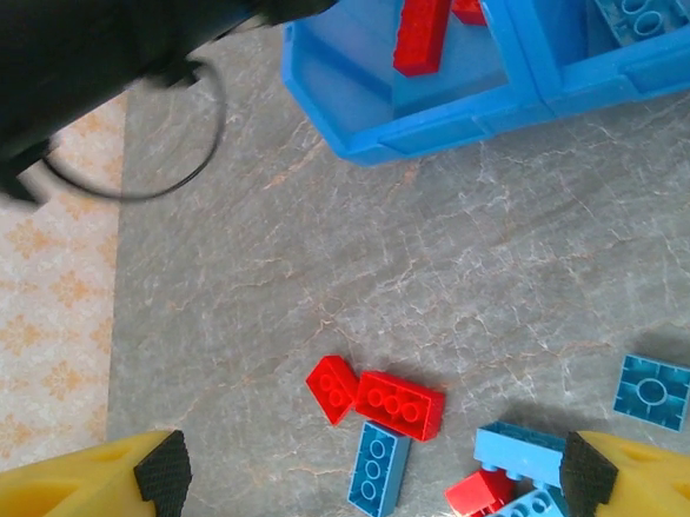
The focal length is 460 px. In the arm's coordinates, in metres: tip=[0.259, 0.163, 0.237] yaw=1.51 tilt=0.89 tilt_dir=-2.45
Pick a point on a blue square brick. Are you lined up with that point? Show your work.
Blue square brick: at (654, 391)
Spot straight below the gripper: (615, 386)
Offset right in the image ≈ 0.018 m
Offset up in the image ≈ -0.002 m
Image right, in the arm's axes = (cos(yaw), sin(yaw)) = (cos(1.51), sin(1.51)) = (0.061, 0.998)
Image up, in the arm's axes = (-sin(yaw), cos(yaw)) = (-0.998, 0.061)
Move = offset right × image right + offset up × image up = 0.018 × (0.061, 0.998) + (-0.002) × (-0.998, 0.061) = (0.003, 0.018) m
Goal = tip + move = (0.259, 0.163) + (0.003, 0.018) = (0.262, 0.181) m
Length of the move = √(0.003² + 0.018²) = 0.018 m
Lined up (within 0.02 m)? 0.018 < 0.02, so yes
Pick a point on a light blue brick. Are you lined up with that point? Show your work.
Light blue brick: at (530, 453)
Spot straight below the gripper: (615, 386)
Offset right in the image ≈ -0.045 m
Offset up in the image ≈ -0.039 m
Image right, in the arm's axes = (cos(yaw), sin(yaw)) = (cos(1.51), sin(1.51)) = (0.061, 0.998)
Image up, in the arm's axes = (-sin(yaw), cos(yaw)) = (-0.998, 0.061)
Move = offset right × image right + offset up × image up = -0.045 × (0.061, 0.998) + (-0.039) × (-0.998, 0.061) = (0.036, -0.047) m
Goal = tip + move = (0.259, 0.163) + (0.036, -0.047) = (0.295, 0.116) m
Length of the move = √(0.036² + (-0.047)²) = 0.059 m
Lined up (within 0.02 m)? 0.059 ≥ 0.02, so no
